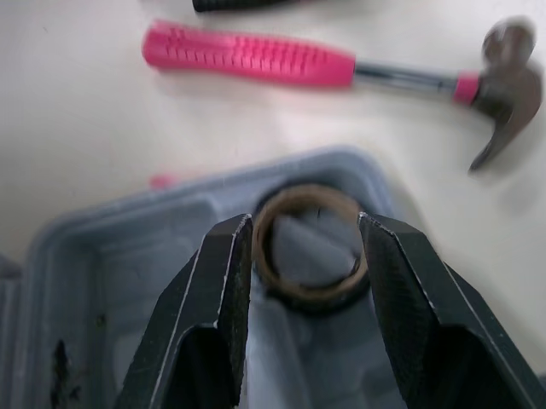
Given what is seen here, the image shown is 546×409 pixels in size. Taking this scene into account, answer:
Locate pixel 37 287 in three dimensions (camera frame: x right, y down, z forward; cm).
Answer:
(-7.5, 2.6, 10.4)

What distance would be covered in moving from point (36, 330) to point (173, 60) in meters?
0.124

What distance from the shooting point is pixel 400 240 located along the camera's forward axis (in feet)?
0.238

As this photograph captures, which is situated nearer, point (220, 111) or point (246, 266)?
point (246, 266)

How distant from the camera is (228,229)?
98 millimetres

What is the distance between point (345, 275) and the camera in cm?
10.9

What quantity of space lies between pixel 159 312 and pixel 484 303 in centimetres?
6.1

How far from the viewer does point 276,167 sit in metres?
0.116

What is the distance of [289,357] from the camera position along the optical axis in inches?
4.01

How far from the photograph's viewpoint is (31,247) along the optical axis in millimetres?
108

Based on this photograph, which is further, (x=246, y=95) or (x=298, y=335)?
(x=246, y=95)

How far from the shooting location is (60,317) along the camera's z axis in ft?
0.344

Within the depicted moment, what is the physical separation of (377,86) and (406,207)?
0.062m

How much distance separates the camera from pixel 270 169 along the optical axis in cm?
11.6

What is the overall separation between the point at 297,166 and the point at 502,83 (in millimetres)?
90

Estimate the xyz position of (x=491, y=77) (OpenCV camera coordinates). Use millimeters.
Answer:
(87, -51, 133)

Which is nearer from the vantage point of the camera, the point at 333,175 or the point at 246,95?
the point at 333,175
